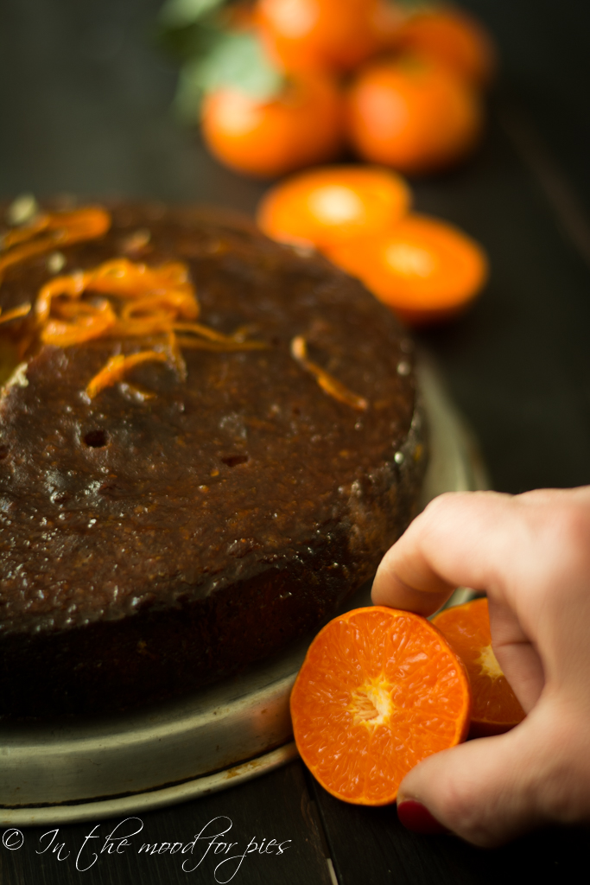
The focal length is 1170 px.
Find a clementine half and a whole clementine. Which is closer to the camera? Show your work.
Clementine half: at (376, 703), depth: about 27.4 cm
Whole clementine: at (275, 127), depth: about 52.4 cm
Compare the depths: 27.4 < 52.4
Closer to the camera: clementine half
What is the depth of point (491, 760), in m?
0.239
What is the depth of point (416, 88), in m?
0.517
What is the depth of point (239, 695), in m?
0.296
